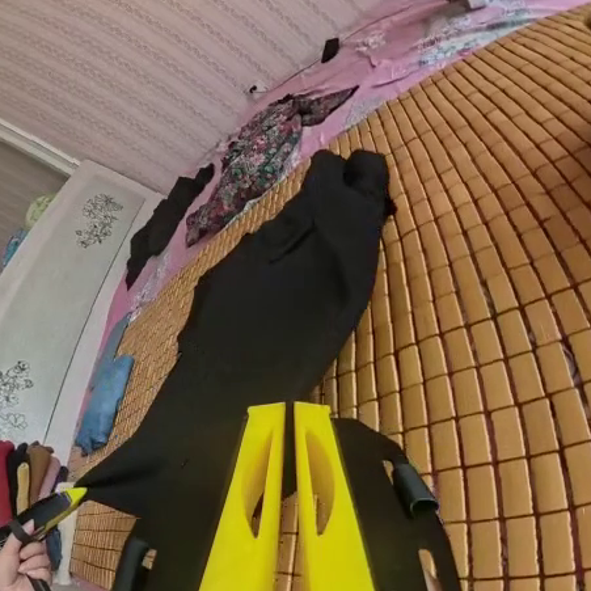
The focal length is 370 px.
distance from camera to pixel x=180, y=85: 1.607 meters
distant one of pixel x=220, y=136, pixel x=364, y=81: pixel x=220, y=136
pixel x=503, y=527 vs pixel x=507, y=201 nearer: pixel x=503, y=527
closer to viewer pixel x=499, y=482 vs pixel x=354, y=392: pixel x=499, y=482
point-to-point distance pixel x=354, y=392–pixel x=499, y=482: 0.159 meters
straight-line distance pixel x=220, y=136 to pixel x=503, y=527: 1.934 meters
